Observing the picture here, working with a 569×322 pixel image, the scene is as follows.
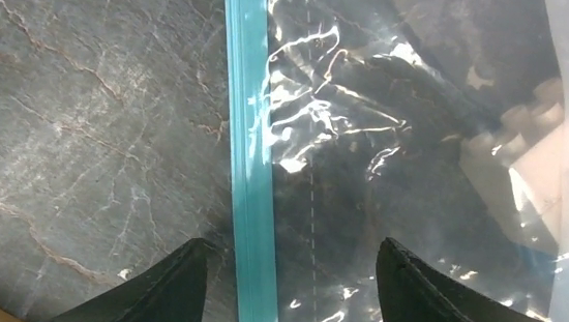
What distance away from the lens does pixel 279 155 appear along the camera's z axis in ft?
0.508

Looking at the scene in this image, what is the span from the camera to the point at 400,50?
159 mm

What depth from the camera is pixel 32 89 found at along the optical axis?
0.474 ft

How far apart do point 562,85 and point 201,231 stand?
0.128 metres

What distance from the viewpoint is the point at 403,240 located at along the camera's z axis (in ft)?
0.531

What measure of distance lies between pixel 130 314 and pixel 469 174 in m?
0.126

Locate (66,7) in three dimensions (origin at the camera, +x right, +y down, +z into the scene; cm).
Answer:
(-6.8, -4.8, 14.5)

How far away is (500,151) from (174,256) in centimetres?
10.4

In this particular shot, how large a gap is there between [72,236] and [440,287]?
0.381 ft

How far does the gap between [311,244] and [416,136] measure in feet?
0.177

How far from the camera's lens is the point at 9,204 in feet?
0.475

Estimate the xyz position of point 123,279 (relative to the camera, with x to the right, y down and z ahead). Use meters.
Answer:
(-0.055, 0.040, 0.150)

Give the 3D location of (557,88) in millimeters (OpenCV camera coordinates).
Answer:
(90, -24, 147)

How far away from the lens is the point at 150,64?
149 millimetres

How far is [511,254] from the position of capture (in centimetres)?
16.8

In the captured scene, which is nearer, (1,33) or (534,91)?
(1,33)

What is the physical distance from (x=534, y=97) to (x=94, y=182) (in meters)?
0.155

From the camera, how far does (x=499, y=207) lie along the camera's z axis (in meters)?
0.156

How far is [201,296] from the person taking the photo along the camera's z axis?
0.435 ft
